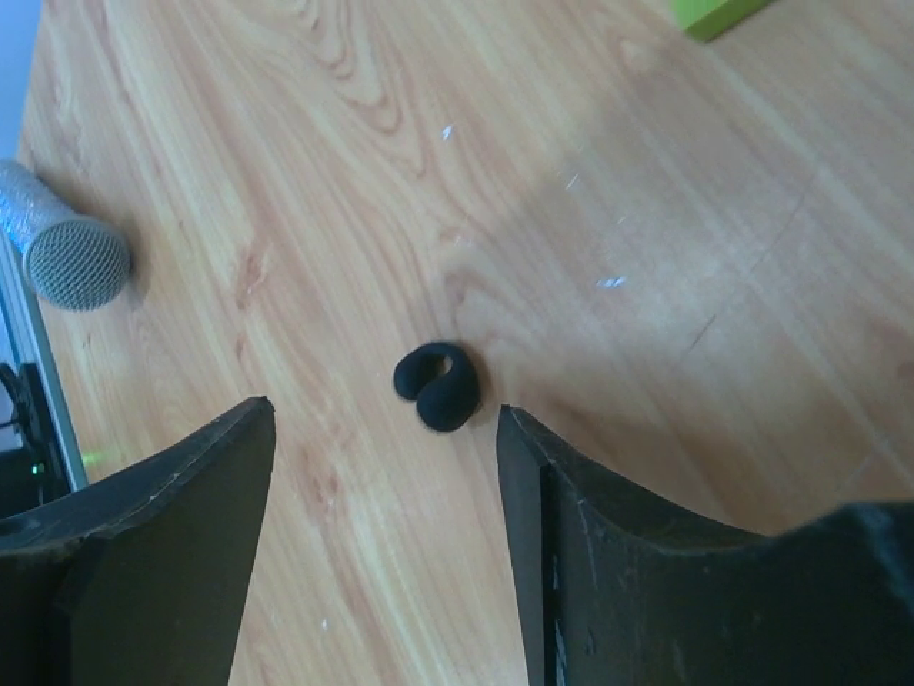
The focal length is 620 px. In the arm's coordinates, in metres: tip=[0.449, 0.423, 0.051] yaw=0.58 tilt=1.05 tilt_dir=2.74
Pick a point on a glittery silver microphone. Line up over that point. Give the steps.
Glittery silver microphone: pixel (74, 250)
Where the gripper would land: (441, 402)
Offset right in the picture: about -0.234 m
Offset up in the picture: about 0.054 m
Picture right, in the arm's axes = (cos(yaw), sin(yaw)) = (cos(0.58), sin(0.58)) = (0.836, 0.548)
Picture up, in the arm's axes = (-sin(yaw), cos(yaw)) = (-0.548, 0.836)
Move = offset right * picture right + offset up * picture up = -0.234 * (0.836, 0.548) + 0.054 * (-0.548, 0.836) = (-0.225, -0.083) m
Goal = tip + move = (0.449, 0.423) + (-0.225, -0.083) = (0.224, 0.340) m
Distance to move = sqrt((-0.225)^2 + (-0.083)^2) = 0.240 m
Lined up already (within 0.02 m)? 0.240 >= 0.02, so no
